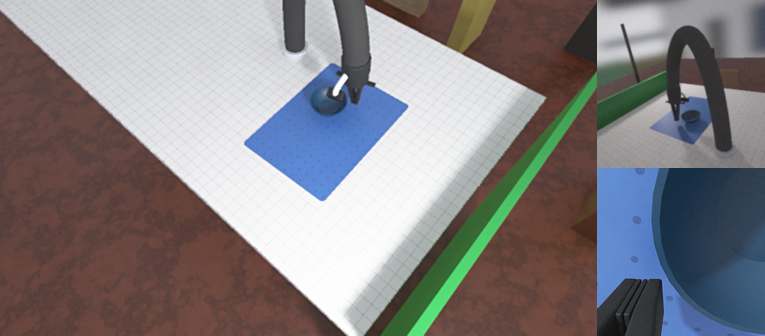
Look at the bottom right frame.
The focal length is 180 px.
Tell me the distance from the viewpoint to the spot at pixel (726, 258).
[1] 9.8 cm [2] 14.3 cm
1
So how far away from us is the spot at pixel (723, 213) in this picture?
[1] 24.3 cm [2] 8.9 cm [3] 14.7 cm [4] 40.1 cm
2
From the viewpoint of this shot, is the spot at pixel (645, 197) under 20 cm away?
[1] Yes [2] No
1
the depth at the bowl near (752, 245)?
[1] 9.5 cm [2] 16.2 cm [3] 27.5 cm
1
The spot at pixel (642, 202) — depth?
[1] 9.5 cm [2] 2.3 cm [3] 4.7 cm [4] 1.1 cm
1
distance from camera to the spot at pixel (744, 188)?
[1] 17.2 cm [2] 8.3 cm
2
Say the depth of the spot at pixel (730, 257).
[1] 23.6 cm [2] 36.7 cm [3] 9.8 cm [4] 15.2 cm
3
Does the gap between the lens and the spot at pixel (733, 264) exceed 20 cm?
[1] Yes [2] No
2
